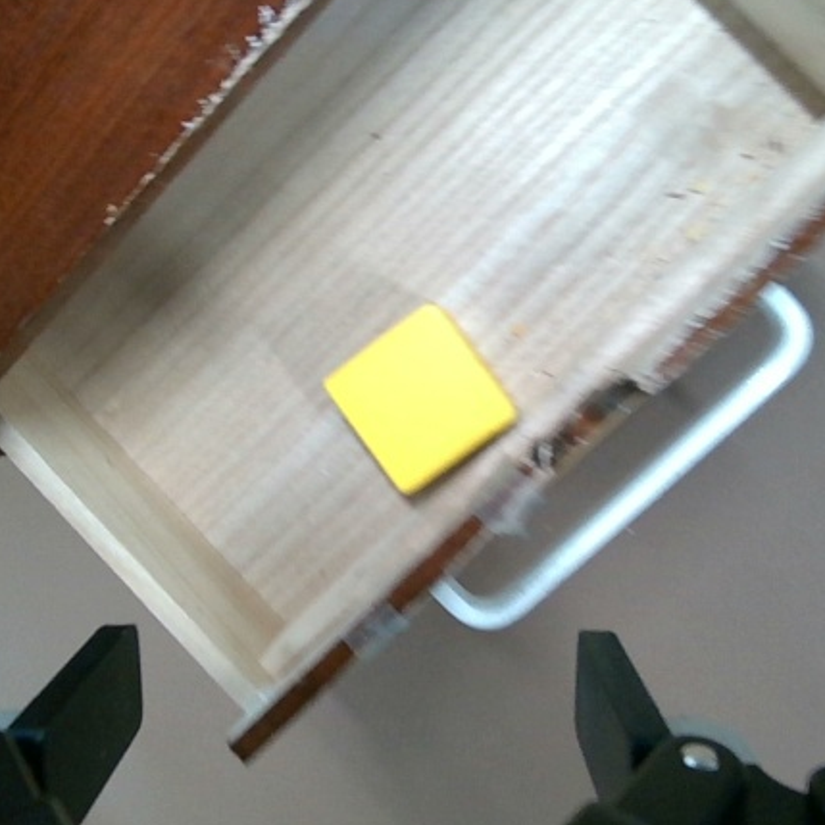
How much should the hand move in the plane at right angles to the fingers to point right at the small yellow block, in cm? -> right by 1.4, up by 4.3
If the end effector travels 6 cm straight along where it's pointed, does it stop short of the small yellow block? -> yes
